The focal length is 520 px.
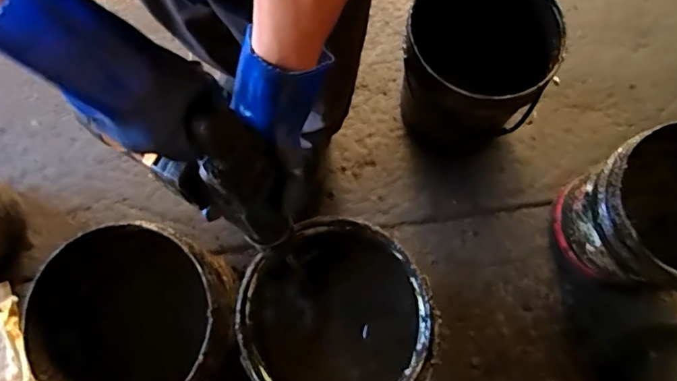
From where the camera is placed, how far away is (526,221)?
127.8 cm

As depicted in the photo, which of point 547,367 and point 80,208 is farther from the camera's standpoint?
point 80,208

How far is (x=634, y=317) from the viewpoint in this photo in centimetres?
115.3

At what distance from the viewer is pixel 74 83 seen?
38.8 cm

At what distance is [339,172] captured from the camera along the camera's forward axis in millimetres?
1320

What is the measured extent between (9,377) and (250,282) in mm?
713

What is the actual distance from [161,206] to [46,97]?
410 mm

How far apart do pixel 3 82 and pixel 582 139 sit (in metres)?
1.529

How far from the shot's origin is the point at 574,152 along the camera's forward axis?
133.7 cm

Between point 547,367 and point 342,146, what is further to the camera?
point 342,146

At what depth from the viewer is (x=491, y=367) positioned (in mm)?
1196

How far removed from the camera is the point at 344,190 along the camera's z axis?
130.5 centimetres

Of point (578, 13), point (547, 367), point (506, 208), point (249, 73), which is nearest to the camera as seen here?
point (249, 73)

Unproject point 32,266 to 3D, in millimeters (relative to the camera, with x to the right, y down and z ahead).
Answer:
(-733, 180, 1286)

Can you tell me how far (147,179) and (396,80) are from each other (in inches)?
27.32

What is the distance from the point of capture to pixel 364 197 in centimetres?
130.5

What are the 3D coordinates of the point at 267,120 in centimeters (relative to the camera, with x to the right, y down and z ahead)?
(-7.5, -7.5, 55.0)

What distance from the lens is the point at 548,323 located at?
1.204 m

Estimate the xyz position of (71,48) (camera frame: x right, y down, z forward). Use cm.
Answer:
(-18.8, -10.1, 36.7)

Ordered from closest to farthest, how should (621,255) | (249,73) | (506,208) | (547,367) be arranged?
(249,73) → (621,255) → (547,367) → (506,208)

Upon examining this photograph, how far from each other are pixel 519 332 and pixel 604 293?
0.231 meters

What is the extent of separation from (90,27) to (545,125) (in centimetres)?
124.6

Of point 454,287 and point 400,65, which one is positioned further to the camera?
point 400,65
